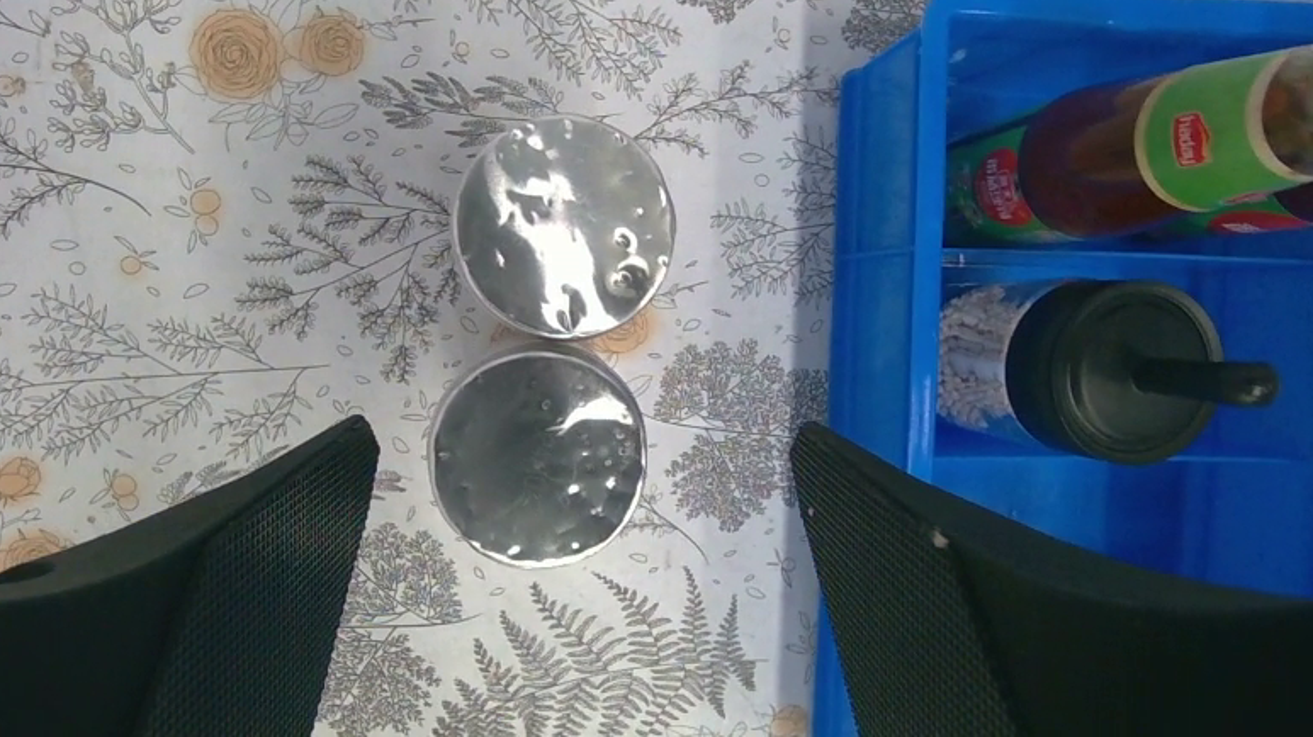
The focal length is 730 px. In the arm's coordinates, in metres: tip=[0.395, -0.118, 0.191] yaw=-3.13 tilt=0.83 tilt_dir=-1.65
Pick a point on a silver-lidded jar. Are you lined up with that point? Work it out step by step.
Silver-lidded jar: pixel (564, 226)
Spot straight below the gripper: (572, 404)
Error right in the image ~ -0.002 m
Error up in the image ~ 0.044 m
Image right, in the arm's axes = (cos(yaw), sin(yaw)) = (cos(-3.13), sin(-3.13)) = (-1.000, -0.012)
Image up, in the arm's axes = (-sin(yaw), cos(yaw)) = (0.012, -1.000)
Move = error right * image right + error up * image up = -0.002 * (-1.000, -0.012) + 0.044 * (0.012, -1.000) = (0.003, -0.044) m
New position = tip + move = (0.395, -0.118) + (0.003, -0.044) = (0.398, -0.162) m
Distance to move = sqrt(0.003**2 + (-0.044)**2) = 0.044 m
Lined up (within 0.02 m)? 0.044 >= 0.02, so no
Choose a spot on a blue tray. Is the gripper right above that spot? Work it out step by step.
Blue tray: pixel (1205, 517)
Spot straight below the gripper: (572, 404)
Error right in the image ~ 0.312 m
Error up in the image ~ -0.075 m
Image right, in the arm's axes = (cos(yaw), sin(yaw)) = (cos(-3.13), sin(-3.13)) = (-1.000, -0.012)
Image up, in the arm's axes = (-sin(yaw), cos(yaw)) = (0.012, -1.000)
Move = error right * image right + error up * image up = 0.312 * (-1.000, -0.012) + (-0.075) * (0.012, -1.000) = (-0.313, 0.071) m
New position = tip + move = (0.395, -0.118) + (-0.313, 0.071) = (0.082, -0.047) m
Distance to move = sqrt((-0.313)**2 + 0.071**2) = 0.321 m
Lined up (within 0.02 m)? 0.321 >= 0.02, so no
